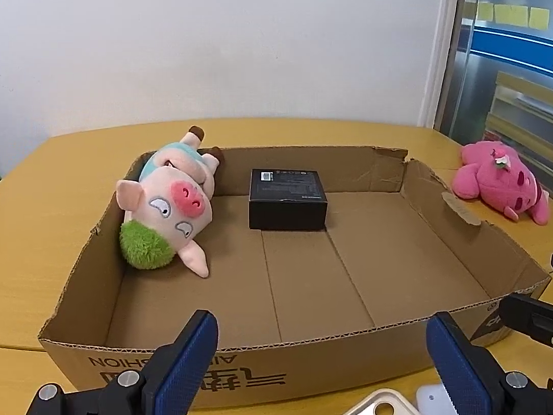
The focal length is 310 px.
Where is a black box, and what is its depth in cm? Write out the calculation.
Location: (287, 199)
Edges: (249, 199), (327, 201)
Span in pixels = √((327 − 249)² + (201 − 199)²) = 78 px
True span ≈ 9.7 cm
Depth = focal length × true span / span in pixels = 310 × 9.7 / 78 = 38.6 cm
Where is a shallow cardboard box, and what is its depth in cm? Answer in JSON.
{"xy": [235, 366], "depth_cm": 17.1}
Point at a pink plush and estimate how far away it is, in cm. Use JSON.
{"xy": [504, 179], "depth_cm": 51.5}
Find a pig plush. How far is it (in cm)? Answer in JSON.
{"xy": [169, 209], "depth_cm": 28.4}
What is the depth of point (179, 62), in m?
0.733
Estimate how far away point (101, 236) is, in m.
0.239
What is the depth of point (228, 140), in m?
0.700
